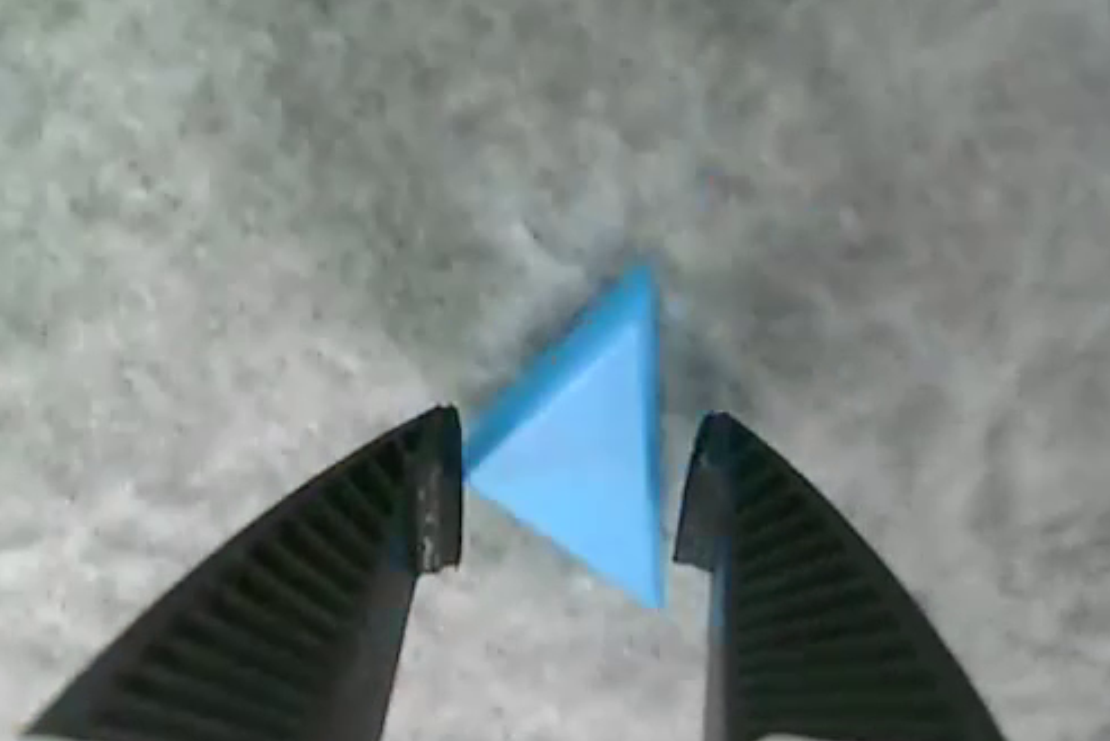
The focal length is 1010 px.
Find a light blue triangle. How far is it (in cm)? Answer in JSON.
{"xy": [584, 444], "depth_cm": 12.1}
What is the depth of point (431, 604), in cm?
14.3
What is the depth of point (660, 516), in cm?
12.8
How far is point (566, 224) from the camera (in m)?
0.118
